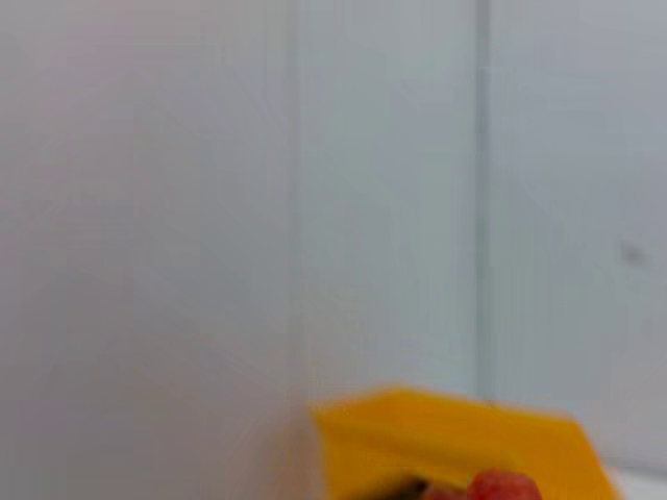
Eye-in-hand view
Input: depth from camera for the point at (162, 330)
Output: 0.492m.
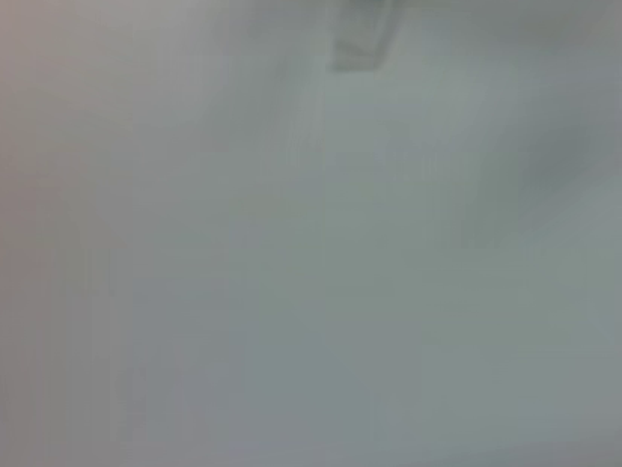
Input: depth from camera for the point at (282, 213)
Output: 0.230m.
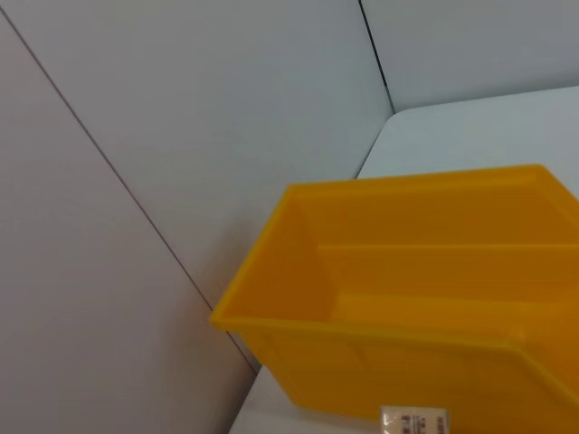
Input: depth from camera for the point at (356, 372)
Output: 0.335m.
